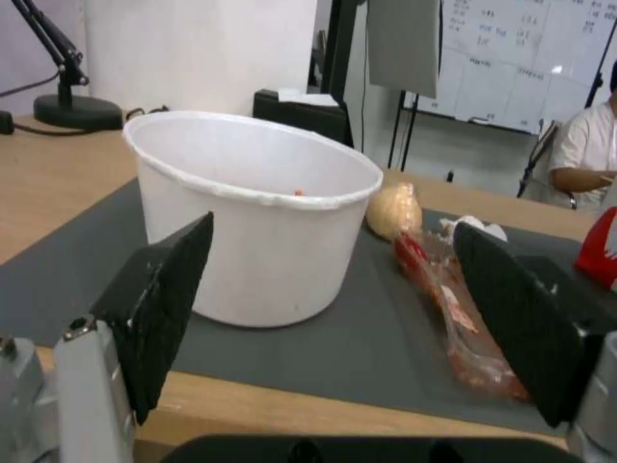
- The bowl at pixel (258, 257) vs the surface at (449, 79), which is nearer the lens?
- The bowl at pixel (258, 257).
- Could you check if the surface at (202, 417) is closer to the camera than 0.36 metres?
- Yes.
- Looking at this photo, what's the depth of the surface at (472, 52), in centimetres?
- 259.2 centimetres.
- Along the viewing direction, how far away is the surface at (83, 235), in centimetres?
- 29.9 centimetres.
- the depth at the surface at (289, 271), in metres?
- 0.222 metres.
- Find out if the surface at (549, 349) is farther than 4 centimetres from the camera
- Yes.
